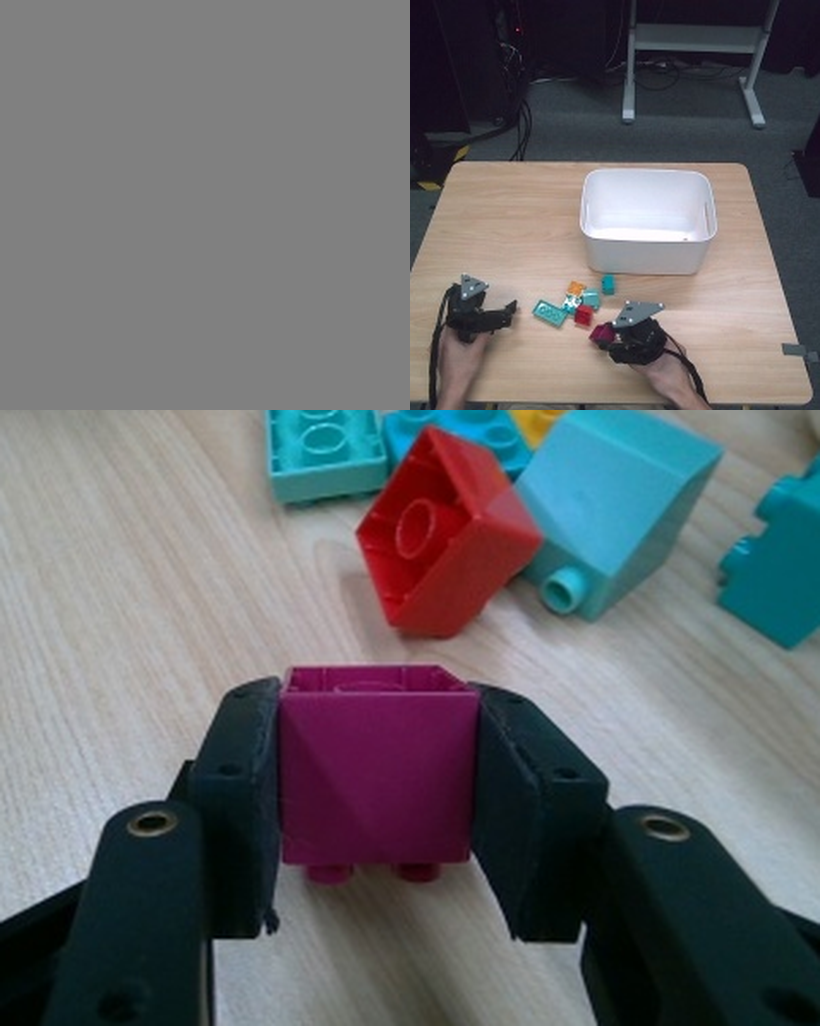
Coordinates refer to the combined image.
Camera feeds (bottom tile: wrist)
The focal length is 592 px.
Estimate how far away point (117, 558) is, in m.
0.167
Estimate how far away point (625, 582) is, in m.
0.133
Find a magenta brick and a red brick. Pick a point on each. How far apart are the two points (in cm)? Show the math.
Magenta brick: at (376, 766), depth ≈ 9.0 cm
Red brick: at (448, 527), depth ≈ 12.3 cm
Difference in the image plane ≈ 5.0 cm
Depth difference = 12.3 − 9.0 = 3.3 cm
Distance = √(difference in the image plane² + depth difference²) = √(5.0² + 3.3²) = 6.0 cm
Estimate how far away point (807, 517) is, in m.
0.110
